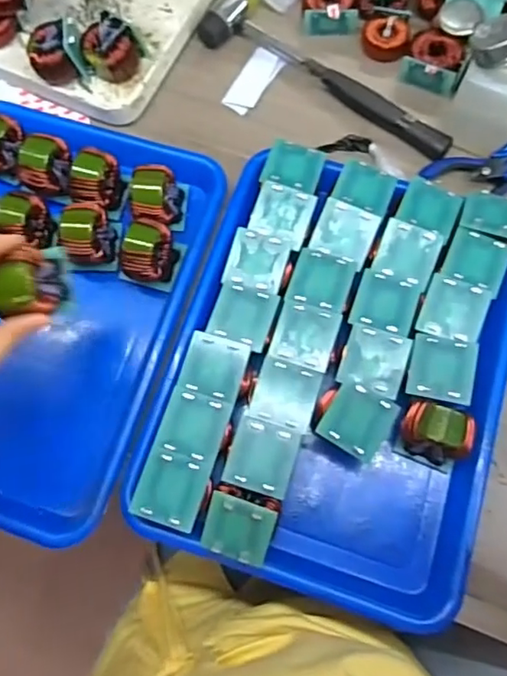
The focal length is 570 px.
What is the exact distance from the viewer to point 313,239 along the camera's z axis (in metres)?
0.447

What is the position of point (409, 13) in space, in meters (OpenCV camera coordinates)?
(0.152, -0.317, 0.543)

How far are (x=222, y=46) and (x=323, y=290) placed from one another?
0.989 ft

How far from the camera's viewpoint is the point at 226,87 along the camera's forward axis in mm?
546

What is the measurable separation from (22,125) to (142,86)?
0.368ft

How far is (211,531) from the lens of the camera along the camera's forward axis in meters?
0.398

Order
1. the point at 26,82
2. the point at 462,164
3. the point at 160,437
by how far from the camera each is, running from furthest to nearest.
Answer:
the point at 26,82 → the point at 462,164 → the point at 160,437

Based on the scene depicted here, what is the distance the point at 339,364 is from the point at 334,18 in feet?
1.136

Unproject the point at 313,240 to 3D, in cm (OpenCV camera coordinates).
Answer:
(4.8, -7.7, 44.6)

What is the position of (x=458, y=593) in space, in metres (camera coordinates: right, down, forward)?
(0.139, 0.173, 0.390)

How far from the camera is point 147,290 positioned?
496mm

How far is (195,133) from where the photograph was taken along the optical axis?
537 mm

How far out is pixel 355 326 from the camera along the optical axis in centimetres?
42.4

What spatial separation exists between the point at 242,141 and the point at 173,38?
0.120m

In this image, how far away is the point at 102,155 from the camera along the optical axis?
0.470 m

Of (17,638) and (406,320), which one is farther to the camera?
(17,638)

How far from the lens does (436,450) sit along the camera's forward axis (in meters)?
0.419

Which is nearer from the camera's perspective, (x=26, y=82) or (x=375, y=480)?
(x=375, y=480)

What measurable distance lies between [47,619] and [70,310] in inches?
34.71

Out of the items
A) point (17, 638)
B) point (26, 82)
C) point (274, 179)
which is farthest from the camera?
point (17, 638)

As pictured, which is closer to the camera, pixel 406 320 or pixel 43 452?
pixel 406 320

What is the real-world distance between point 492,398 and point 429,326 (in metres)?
0.072

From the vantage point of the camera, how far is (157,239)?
0.453 metres
